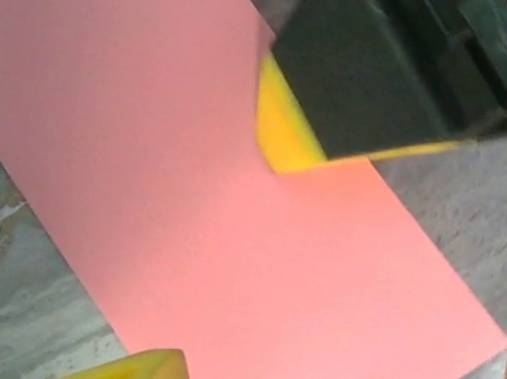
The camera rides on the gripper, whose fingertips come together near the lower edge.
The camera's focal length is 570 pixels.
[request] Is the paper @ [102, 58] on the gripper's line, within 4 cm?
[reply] No
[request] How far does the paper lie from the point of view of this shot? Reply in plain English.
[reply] About 20.1 cm.
